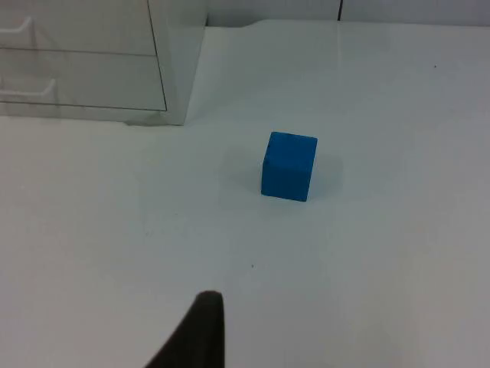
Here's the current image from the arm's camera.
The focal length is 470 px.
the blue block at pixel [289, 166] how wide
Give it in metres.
0.049
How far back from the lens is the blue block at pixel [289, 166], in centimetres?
46.2
